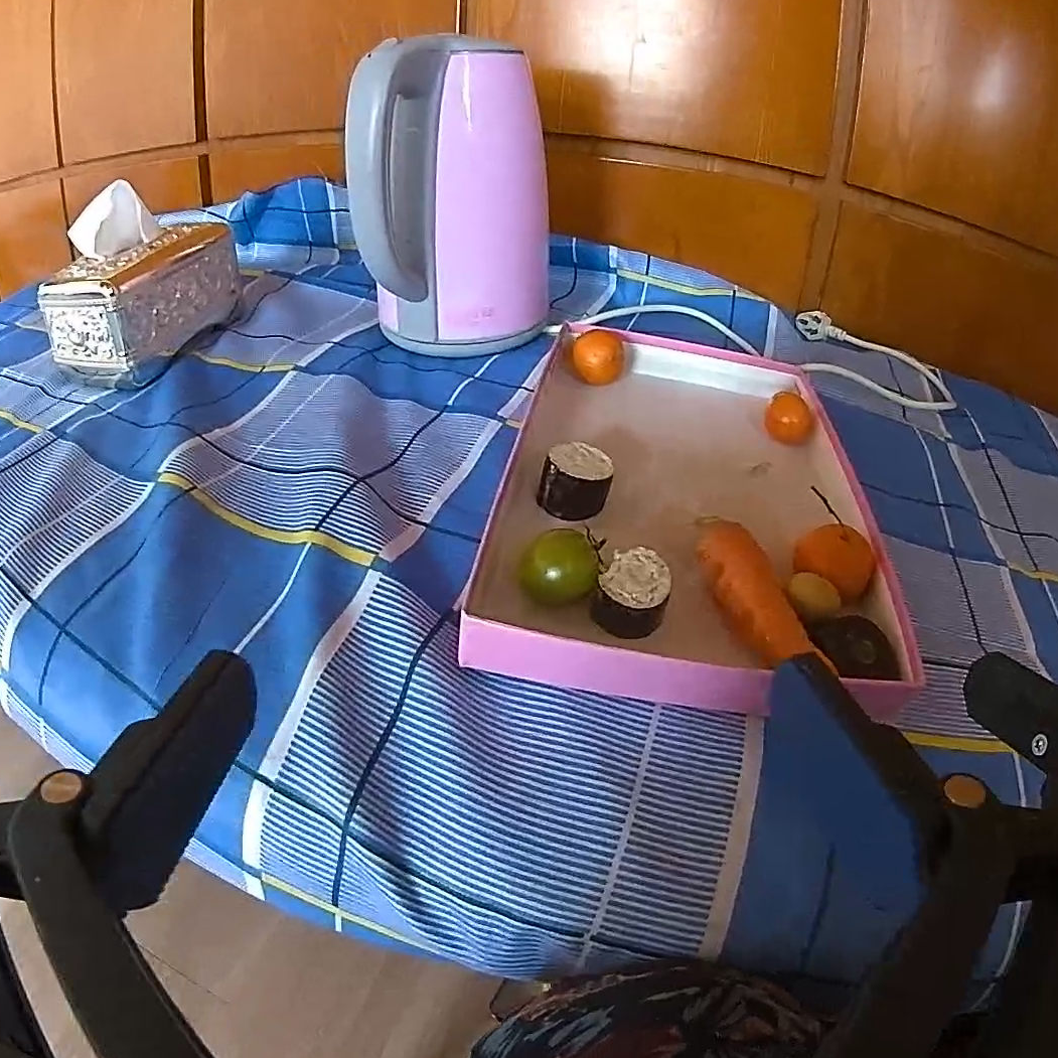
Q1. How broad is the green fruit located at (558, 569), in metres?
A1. It measures about 0.033 metres.

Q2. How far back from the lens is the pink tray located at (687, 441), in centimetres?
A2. Close to 38.2 centimetres.

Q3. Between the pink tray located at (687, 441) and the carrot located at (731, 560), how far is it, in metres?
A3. My estimate is 0.138 metres.

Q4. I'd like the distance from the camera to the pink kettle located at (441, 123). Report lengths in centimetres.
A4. Close to 37.3 centimetres.

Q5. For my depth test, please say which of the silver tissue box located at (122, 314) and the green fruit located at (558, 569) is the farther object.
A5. The more distant is the silver tissue box.

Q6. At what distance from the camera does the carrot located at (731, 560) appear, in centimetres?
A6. Close to 25.8 centimetres.

